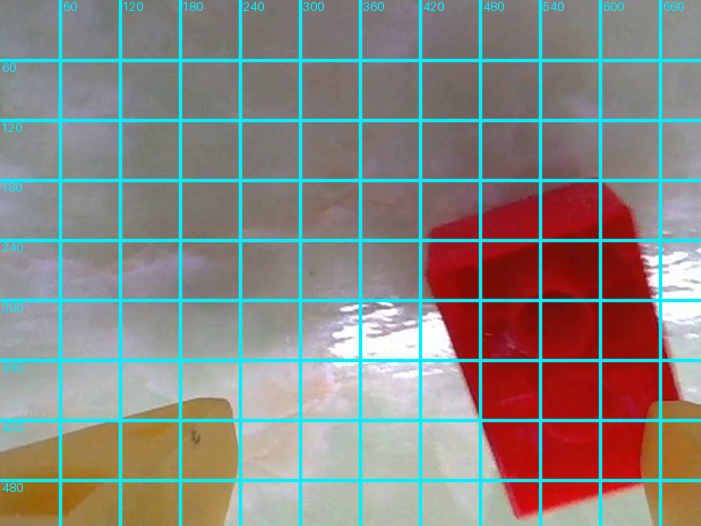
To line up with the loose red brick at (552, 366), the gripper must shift right.
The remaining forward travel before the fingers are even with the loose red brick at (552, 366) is 0.6 cm.
